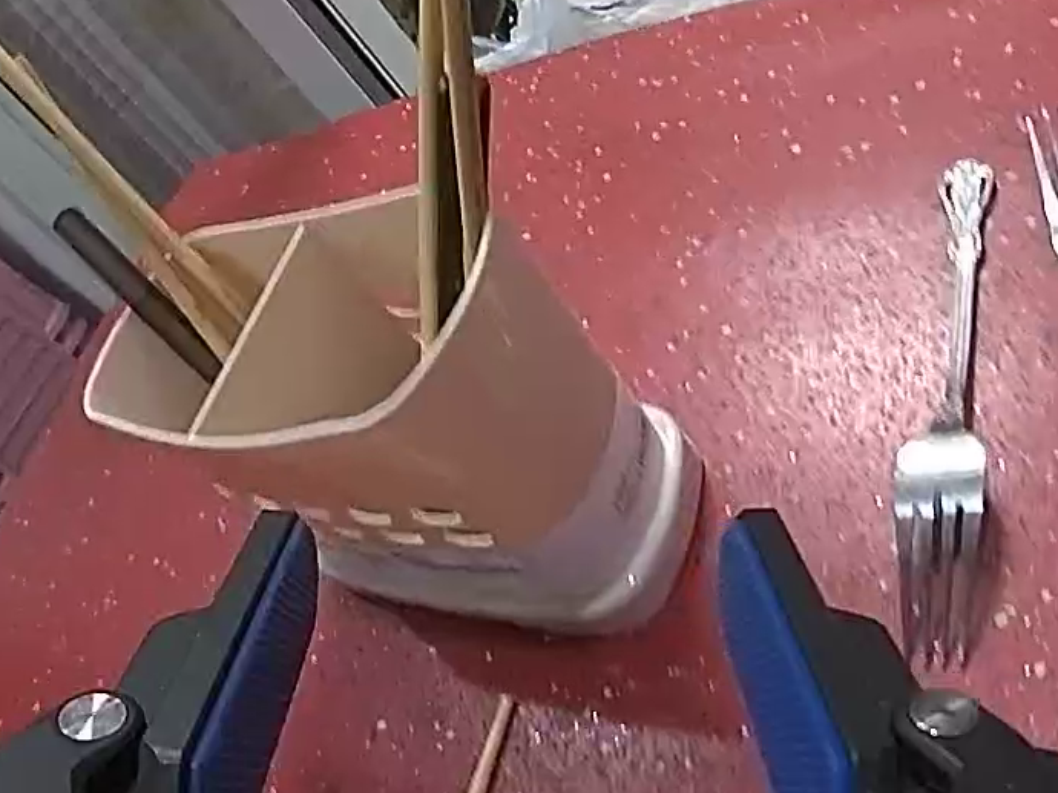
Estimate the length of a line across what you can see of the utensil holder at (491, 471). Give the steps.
Physical span ≈ 15.2 cm
Opposite edges: (259, 296), (676, 572)
Span in pixels = √((676 − 259)² + (572 − 296)²) = 500 px
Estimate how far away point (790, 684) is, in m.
0.086
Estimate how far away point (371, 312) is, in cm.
30.7
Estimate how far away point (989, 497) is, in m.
0.244
